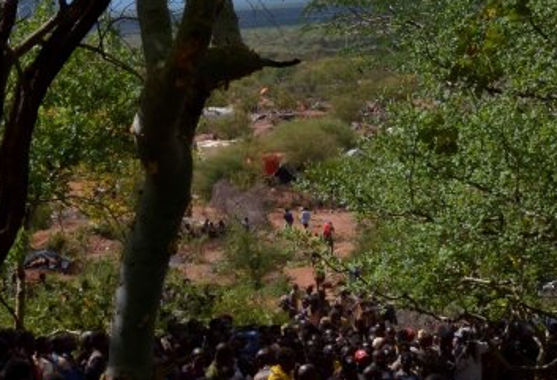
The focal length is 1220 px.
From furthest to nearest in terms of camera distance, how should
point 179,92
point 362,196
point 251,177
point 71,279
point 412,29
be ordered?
point 251,177 > point 71,279 > point 412,29 > point 362,196 > point 179,92

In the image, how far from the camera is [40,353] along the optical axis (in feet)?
43.4

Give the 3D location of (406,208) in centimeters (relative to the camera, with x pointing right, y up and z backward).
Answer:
(139, -21, -1343)

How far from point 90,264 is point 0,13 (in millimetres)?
31090

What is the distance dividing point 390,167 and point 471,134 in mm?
2449

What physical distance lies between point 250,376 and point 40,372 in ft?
8.16

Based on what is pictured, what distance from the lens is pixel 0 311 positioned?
21592mm

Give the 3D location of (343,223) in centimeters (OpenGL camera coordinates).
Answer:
(251, -130, -4784)

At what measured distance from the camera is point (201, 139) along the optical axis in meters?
59.3

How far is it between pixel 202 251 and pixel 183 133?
39750mm

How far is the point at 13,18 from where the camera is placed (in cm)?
435

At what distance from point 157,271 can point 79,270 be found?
34.3 m

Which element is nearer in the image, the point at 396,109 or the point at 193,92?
the point at 193,92

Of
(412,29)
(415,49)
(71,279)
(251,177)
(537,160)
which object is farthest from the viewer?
(251,177)

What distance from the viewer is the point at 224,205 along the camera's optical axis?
48.3 meters

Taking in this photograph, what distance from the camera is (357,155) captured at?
1975cm

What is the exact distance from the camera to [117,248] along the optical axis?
36706 millimetres

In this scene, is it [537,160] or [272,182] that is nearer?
[537,160]

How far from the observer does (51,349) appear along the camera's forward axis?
1346cm

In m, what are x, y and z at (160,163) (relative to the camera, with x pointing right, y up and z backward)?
(-0.25, 0.06, -2.54)

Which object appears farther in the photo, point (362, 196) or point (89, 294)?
point (89, 294)

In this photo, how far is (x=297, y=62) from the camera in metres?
3.00

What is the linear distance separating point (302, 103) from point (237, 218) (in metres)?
29.5
